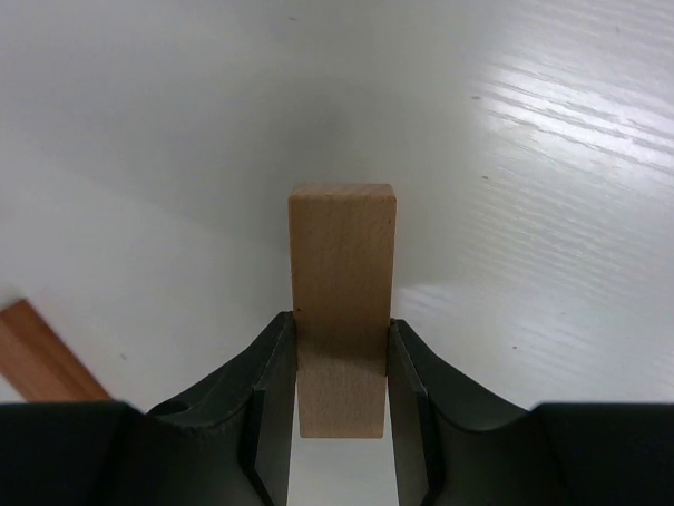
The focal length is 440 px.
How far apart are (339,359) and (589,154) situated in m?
0.10

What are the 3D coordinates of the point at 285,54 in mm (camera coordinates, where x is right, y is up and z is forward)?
(-16, 63, 140)

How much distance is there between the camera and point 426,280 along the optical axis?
0.16 meters

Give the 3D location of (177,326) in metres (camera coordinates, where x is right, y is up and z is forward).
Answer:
(-0.070, -0.032, 0.193)

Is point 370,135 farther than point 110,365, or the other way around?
point 110,365

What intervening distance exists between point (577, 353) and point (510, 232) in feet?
0.18

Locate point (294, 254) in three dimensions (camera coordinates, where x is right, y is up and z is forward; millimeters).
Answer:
(-12, -1, 127)

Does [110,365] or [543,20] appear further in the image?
[110,365]

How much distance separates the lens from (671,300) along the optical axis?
0.14 m

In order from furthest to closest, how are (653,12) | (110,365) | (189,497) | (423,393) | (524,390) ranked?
1. (110,365)
2. (524,390)
3. (653,12)
4. (423,393)
5. (189,497)

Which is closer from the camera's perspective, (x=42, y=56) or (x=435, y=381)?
(x=435, y=381)

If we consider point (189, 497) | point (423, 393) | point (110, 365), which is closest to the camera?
point (189, 497)

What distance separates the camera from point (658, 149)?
128 millimetres

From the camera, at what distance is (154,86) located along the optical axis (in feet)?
0.50

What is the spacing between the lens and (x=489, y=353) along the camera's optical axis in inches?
6.60

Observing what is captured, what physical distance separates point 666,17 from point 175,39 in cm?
14.5

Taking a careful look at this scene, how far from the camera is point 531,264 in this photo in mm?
150

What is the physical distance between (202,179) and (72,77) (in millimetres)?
57

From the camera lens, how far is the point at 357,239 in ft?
0.41

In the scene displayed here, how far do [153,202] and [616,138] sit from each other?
0.530 feet

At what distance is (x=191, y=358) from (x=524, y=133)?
164 mm

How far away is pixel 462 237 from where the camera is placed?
0.15 metres

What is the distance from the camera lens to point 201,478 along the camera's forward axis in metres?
0.05
